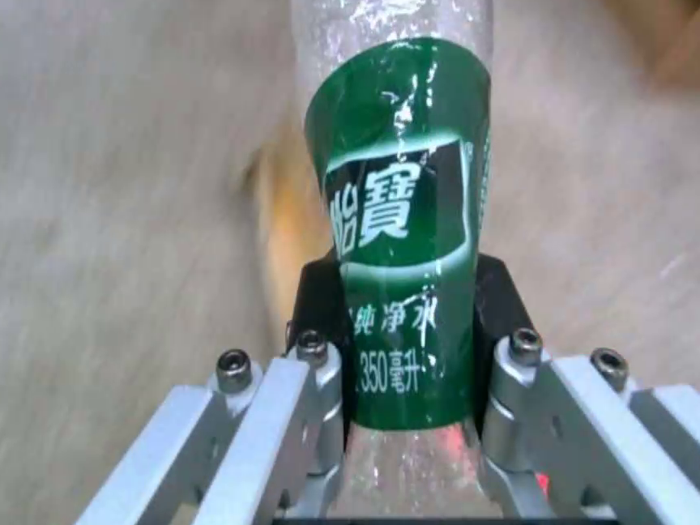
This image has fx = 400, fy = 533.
Distance from point (77, 56) to point (33, 72)?
A) 1.5 inches B) 1.0 inches C) 2.5 inches

A

Need to know the nearer one: point (33, 72) or point (19, 302).
A) point (33, 72) B) point (19, 302)

B

What's the z-distance of point (634, 314) from the camera?
A) 10.8 inches B) 17.1 inches

B

Tell me the distance from the viewpoint to point (671, 213).
A) 10.3 inches B) 85.2 inches C) 20.8 inches D) 42.1 inches

C

Point (77, 56) further away than point (18, 254)?
A) No B) Yes

B

